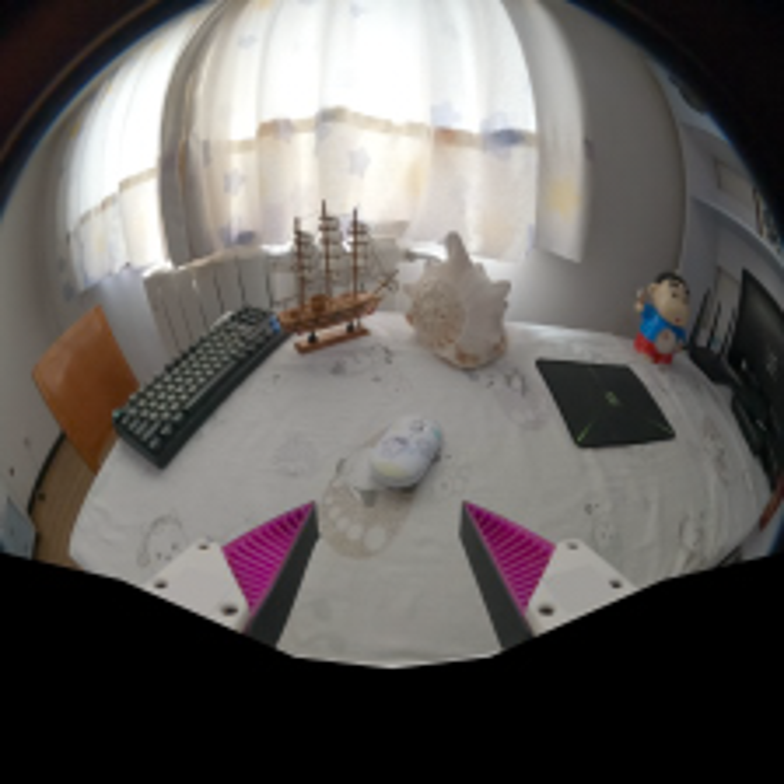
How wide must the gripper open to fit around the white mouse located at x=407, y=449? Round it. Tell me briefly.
Measured across, the white mouse located at x=407, y=449 comes to 6 centimetres.

